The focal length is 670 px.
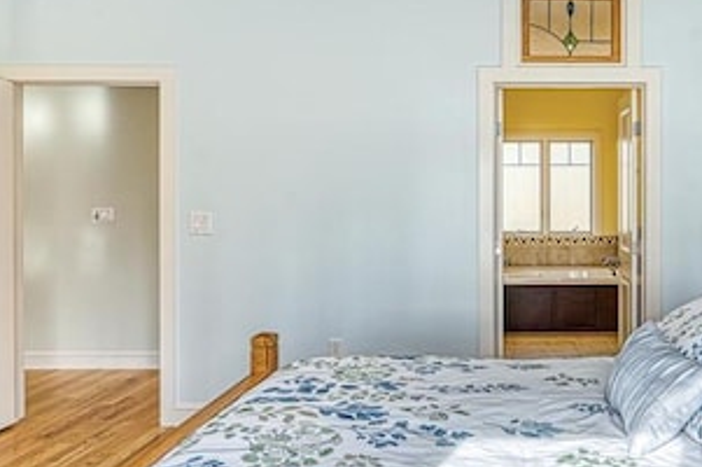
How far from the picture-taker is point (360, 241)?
3.68 m

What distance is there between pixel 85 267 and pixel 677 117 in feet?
14.2

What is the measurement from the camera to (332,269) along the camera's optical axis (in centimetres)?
372

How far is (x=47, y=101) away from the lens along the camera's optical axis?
17.9 feet

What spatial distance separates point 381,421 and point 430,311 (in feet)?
6.12

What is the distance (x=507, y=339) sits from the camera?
5.72 metres

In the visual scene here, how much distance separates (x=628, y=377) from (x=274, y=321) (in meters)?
2.38

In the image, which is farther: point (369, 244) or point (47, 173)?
point (47, 173)

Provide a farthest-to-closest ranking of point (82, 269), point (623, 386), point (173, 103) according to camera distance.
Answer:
point (82, 269)
point (173, 103)
point (623, 386)

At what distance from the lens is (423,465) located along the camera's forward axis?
147 centimetres

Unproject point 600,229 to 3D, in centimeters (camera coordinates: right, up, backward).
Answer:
(265, 3, -672)

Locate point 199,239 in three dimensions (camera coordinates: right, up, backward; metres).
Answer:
(-0.77, -0.02, -3.88)

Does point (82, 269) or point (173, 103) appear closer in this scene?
point (173, 103)

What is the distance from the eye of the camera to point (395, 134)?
3601mm

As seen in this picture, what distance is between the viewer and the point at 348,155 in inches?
144

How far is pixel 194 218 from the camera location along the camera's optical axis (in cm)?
388

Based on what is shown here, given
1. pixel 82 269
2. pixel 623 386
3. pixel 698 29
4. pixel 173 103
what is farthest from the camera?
pixel 82 269

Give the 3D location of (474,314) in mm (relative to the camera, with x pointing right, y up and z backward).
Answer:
(675, -431, -3547)

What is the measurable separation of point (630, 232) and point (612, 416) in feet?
6.85

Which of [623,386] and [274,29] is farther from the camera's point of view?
[274,29]

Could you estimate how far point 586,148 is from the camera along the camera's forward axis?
22.5 feet

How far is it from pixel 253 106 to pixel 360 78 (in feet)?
1.96

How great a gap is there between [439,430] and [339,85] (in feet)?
7.79
